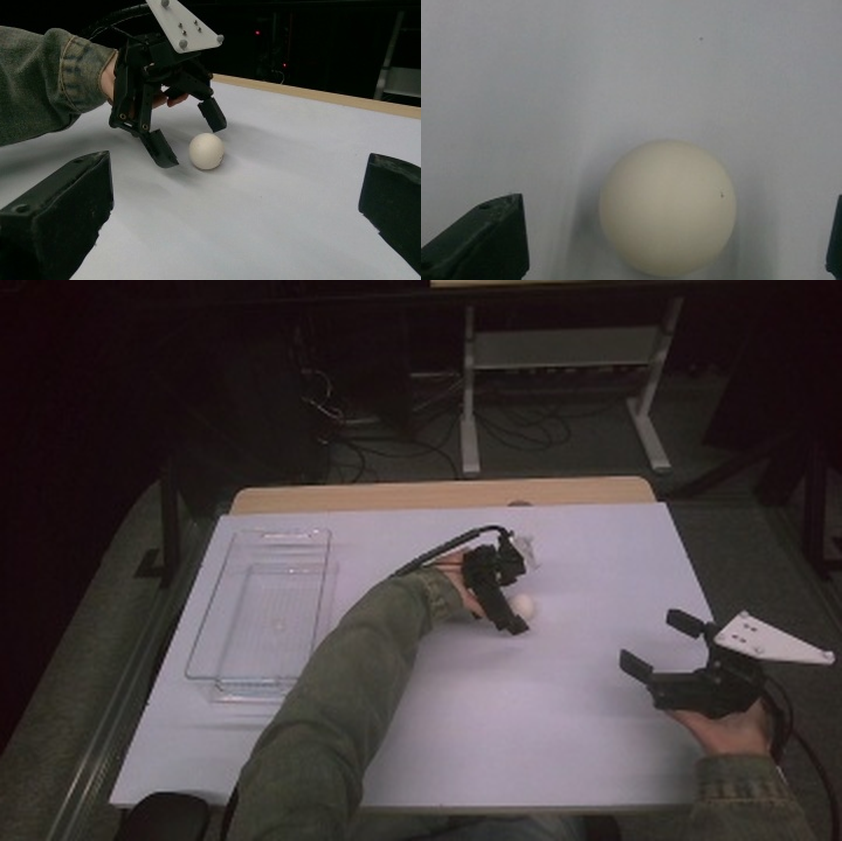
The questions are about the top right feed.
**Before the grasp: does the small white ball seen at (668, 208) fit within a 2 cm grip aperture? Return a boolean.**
false

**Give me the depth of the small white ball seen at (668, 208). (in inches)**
3.4 in

